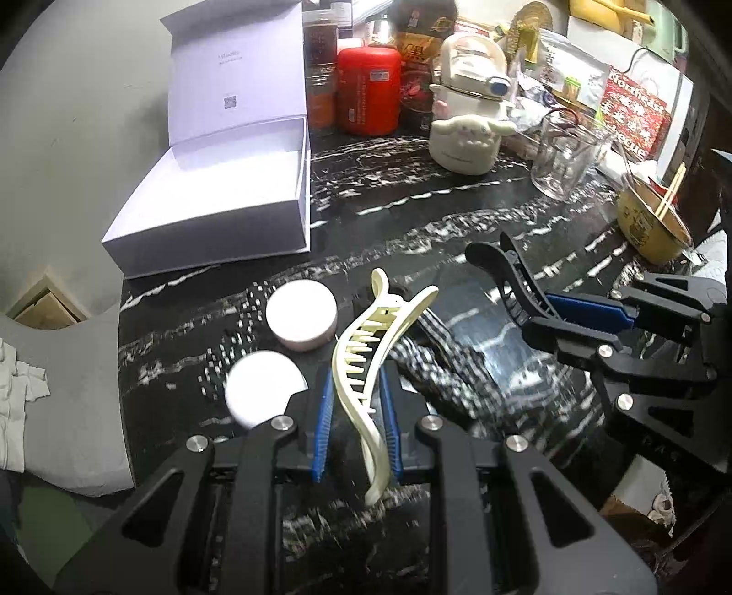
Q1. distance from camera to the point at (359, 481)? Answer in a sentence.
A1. In this image, the depth of the point at (359, 481) is roughly 14.5 centimetres.

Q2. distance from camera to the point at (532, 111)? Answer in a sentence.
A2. In this image, the depth of the point at (532, 111) is roughly 32.1 centimetres.

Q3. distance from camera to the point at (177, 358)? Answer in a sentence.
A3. In this image, the depth of the point at (177, 358) is roughly 19.3 centimetres.

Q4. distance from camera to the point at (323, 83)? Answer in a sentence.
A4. In this image, the depth of the point at (323, 83) is roughly 35.7 centimetres.

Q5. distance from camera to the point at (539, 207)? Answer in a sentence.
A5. In this image, the depth of the point at (539, 207) is roughly 31.0 centimetres.

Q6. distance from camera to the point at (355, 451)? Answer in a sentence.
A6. In this image, the depth of the point at (355, 451) is roughly 15.7 centimetres.

